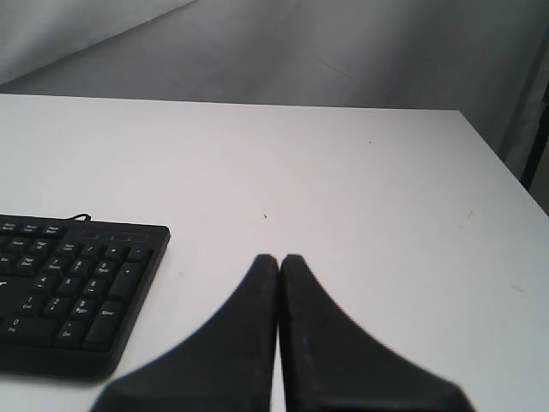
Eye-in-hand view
Question: Does the end effector need a leftward or rightward shift to align with the keyboard at pixel [77, 276]?
A: left
B: right
Answer: A

Question: How far past the fingertips, in the pointing direction, is the keyboard at pixel [77, 276]?
A: 18.4 cm
B: 12.0 cm
Answer: A

